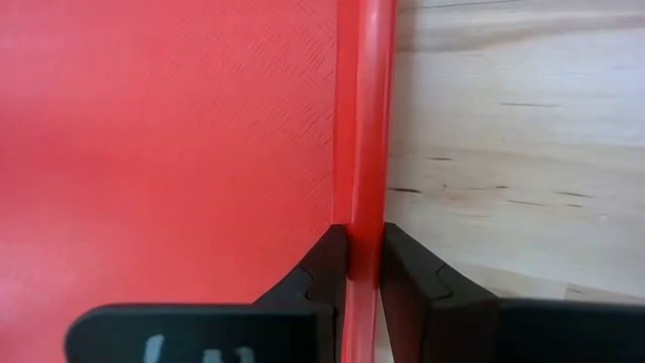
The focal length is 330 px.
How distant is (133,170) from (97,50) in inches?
2.19

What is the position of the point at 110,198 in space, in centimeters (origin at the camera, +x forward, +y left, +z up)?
(15.8, 10.6, -0.7)

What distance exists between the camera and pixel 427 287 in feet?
0.210

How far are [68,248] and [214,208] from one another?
96 mm

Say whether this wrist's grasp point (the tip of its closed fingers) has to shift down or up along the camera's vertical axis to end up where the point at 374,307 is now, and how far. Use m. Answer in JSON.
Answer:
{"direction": "down", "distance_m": 0.021}

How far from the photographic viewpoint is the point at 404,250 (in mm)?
82

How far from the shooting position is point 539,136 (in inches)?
3.78

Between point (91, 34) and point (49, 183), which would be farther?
point (49, 183)

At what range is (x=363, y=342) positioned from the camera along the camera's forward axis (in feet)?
0.362

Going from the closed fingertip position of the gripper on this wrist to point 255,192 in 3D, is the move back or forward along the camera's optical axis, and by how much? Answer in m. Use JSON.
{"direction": "forward", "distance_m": 0.026}

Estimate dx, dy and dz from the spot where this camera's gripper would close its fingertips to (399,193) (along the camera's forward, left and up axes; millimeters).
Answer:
(5, -15, 16)

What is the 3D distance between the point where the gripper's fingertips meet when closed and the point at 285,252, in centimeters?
3.9

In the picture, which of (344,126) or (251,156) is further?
(251,156)

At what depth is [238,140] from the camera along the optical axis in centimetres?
13.4

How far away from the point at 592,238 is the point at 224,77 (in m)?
0.138

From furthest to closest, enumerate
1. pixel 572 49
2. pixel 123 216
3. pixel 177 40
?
pixel 123 216 → pixel 177 40 → pixel 572 49

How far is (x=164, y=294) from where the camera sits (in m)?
0.159

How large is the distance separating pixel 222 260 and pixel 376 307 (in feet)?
0.248

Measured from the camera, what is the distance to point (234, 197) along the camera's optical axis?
139 mm

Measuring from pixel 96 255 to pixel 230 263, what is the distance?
8.0cm

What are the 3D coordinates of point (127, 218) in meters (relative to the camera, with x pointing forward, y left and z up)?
(0.158, 0.097, -0.016)

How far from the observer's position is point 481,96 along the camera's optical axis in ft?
0.326

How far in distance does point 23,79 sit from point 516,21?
214mm

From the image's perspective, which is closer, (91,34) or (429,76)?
(429,76)

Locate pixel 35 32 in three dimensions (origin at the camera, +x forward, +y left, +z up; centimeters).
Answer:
(15.3, 13.8, 7.2)

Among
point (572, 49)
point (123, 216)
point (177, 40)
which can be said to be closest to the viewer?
point (572, 49)

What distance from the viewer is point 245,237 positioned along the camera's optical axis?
141mm
